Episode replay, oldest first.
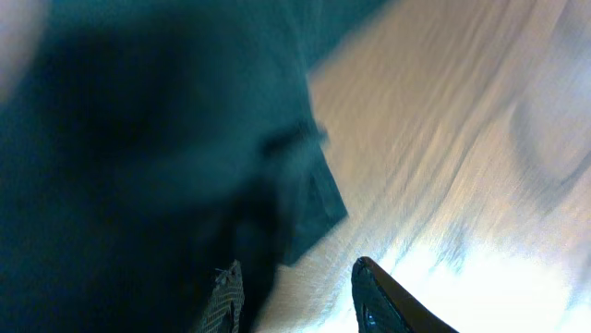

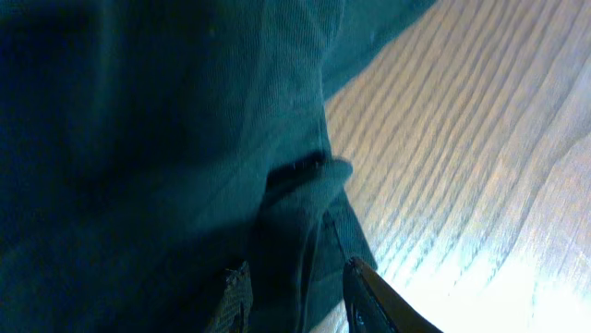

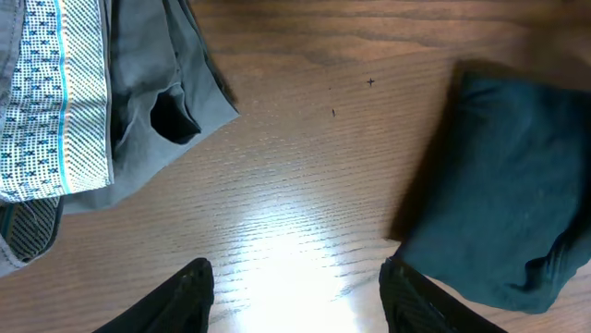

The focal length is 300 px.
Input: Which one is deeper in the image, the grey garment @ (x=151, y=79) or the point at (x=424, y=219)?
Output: point at (x=424, y=219)
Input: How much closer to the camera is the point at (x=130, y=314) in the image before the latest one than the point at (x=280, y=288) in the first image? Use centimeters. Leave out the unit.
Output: 5.4
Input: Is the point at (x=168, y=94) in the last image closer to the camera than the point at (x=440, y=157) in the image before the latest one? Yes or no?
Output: no
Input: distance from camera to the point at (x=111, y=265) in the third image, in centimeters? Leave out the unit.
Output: 23.2
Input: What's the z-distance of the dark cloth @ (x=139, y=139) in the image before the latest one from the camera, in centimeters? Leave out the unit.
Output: 9.4
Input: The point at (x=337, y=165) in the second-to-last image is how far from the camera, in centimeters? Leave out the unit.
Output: 11.1
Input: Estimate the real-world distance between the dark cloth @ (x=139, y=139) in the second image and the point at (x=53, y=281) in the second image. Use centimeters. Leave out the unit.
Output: 5.1
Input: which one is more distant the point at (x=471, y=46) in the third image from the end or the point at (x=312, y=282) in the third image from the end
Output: point at (x=471, y=46) in the third image from the end
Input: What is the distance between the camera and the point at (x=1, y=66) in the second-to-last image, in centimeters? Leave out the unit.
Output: 10.0
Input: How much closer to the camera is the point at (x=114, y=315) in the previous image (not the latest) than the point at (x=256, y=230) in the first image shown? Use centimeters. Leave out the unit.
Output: 5.1
